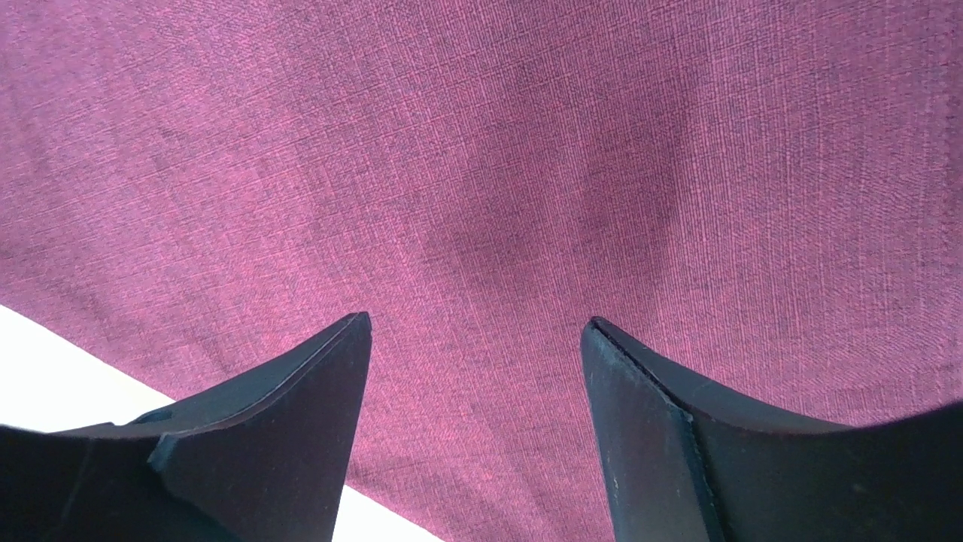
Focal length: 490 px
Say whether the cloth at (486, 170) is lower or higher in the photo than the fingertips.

higher

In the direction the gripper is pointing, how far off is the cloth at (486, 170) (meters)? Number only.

0.046

